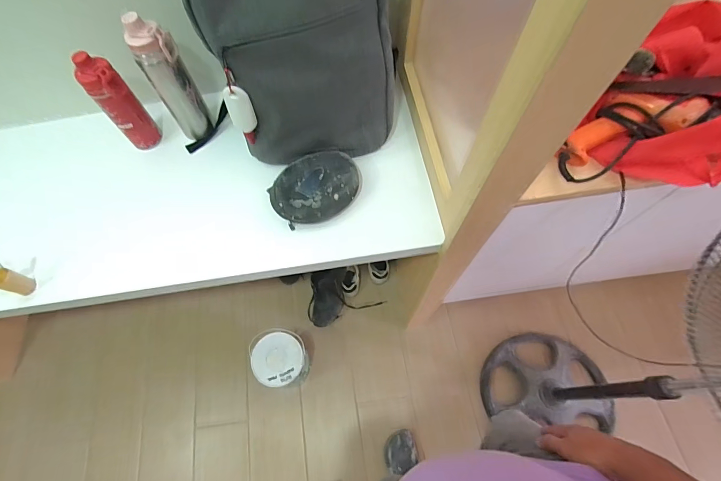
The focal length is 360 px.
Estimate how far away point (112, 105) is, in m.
0.723
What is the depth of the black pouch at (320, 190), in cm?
72.2
